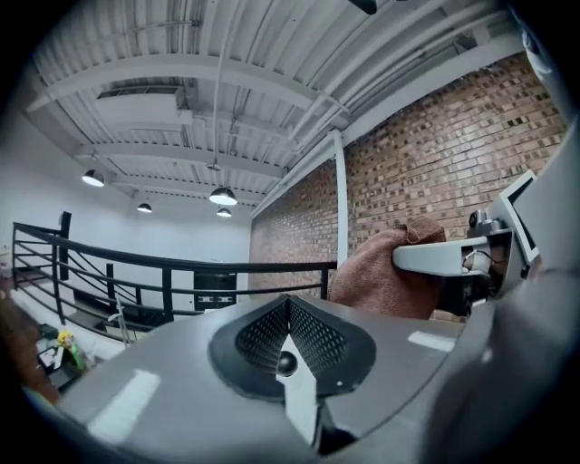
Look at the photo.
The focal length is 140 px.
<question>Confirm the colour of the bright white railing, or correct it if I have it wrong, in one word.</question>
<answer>Black</answer>
<question>the depth at the spot at pixel [238, 257] (m)? A rough figure will do.</question>
<answer>5.6</answer>
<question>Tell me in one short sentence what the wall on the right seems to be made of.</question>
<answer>It seems to be made of bricks.</answer>
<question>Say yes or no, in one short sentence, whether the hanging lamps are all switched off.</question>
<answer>No, the hanging lamps are lit.</answer>
<question>Is the spot at pixel [271, 176] nearer to the camera than the spot at pixel [399, 128], or the other way round?</question>
<answer>spot at pixel [399, 128]</answer>
<question>please estimate depth for the spot at pixel [391, 124]
Use m. A rough figure will do.</question>
<answer>0.9</answer>
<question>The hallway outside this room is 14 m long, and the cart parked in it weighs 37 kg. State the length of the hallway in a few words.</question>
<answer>14 m long</answer>
<question>Given the spot at pixel [199, 173] and the cloth at pixel [381, 271], return the one closer to the camera.</question>
<answer>cloth at pixel [381, 271]</answer>
